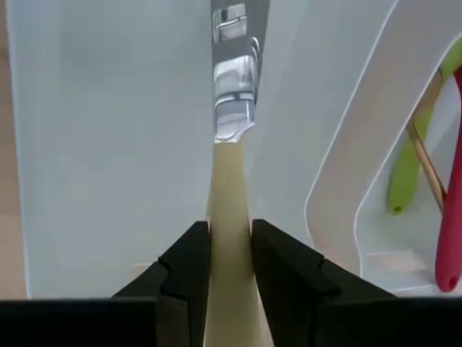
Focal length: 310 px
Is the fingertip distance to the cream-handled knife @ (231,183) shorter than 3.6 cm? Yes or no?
Yes.
